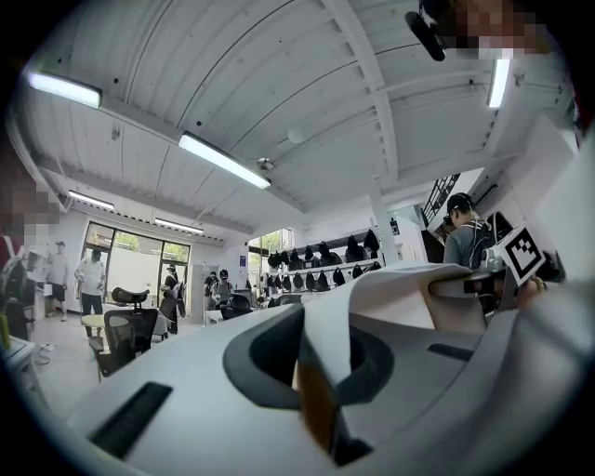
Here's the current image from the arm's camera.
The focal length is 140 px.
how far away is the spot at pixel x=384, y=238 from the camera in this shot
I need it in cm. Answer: 203.1
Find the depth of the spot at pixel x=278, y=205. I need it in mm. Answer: 2993
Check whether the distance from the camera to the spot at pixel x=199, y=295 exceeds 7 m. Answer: no
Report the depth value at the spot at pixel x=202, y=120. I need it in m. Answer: 1.081
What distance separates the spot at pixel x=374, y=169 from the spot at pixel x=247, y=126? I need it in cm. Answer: 199.3
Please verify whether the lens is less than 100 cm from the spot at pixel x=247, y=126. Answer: no
